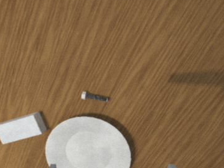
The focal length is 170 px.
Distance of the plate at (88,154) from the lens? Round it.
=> ~13 inches.
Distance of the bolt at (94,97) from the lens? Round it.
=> ~12 inches.
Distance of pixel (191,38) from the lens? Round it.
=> ~11 inches.
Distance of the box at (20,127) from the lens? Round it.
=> ~12 inches.
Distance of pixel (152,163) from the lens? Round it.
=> ~13 inches.
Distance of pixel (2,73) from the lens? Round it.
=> ~12 inches.
